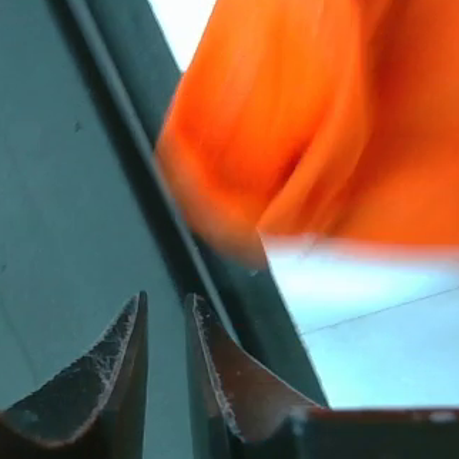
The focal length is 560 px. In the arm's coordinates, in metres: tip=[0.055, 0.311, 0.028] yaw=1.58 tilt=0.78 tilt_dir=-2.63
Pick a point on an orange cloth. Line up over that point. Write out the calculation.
Orange cloth: pixel (408, 76)
Where the gripper would land: (192, 292)
Offset right in the picture ≈ 0.056 m
Offset up in the picture ≈ 0.060 m
Picture right, in the arm's axes = (cos(yaw), sin(yaw)) = (cos(1.58), sin(1.58)) = (-0.009, 1.000)
Picture up, in the arm's axes = (-sin(yaw), cos(yaw)) = (-1.000, -0.009)
Move = offset right * picture right + offset up * picture up = 0.056 * (-0.009, 1.000) + 0.060 * (-1.000, -0.009) = (-0.061, 0.055) m
New position = tip + move = (0.055, 0.311) + (-0.061, 0.055) = (-0.006, 0.366) m
Distance to move = sqrt((-0.061)^2 + 0.055^2) = 0.082 m
Lined up before the move (within 0.02 m)? 0.082 >= 0.02, so no
